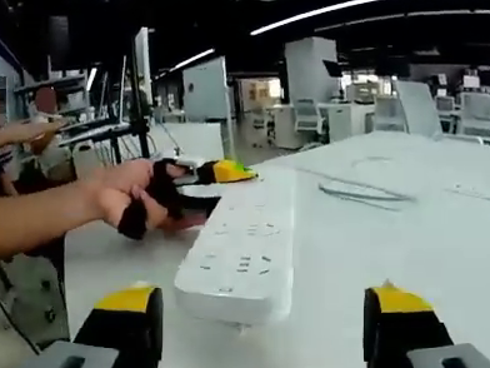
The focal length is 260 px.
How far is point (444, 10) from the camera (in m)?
3.22
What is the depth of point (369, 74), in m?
5.78
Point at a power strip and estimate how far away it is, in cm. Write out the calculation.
Position in the image: (239, 253)
Endpoints: (192, 246), (293, 248)
Span in pixels = √((293 − 192)² + (248 − 246)²) = 101 px
True span ≈ 7.2 cm
Depth = focal length × true span / span in pixels = 260 × 7.2 / 101 = 18.5 cm
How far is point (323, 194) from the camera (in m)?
0.46
